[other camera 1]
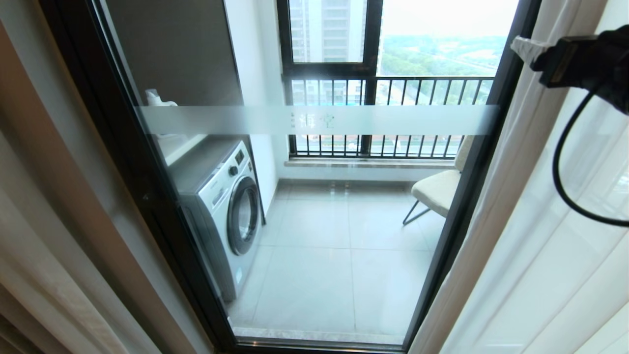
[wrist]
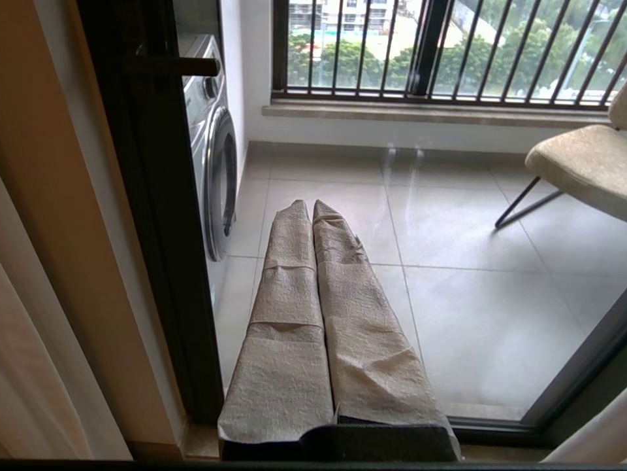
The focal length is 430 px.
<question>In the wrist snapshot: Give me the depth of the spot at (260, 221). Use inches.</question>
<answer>69.4in</answer>
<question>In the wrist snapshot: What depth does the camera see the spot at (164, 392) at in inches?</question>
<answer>35.3in</answer>
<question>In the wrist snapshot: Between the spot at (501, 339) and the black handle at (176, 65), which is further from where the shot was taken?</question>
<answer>The spot at (501, 339)</answer>
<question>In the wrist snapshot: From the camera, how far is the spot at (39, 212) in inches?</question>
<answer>22.0in</answer>
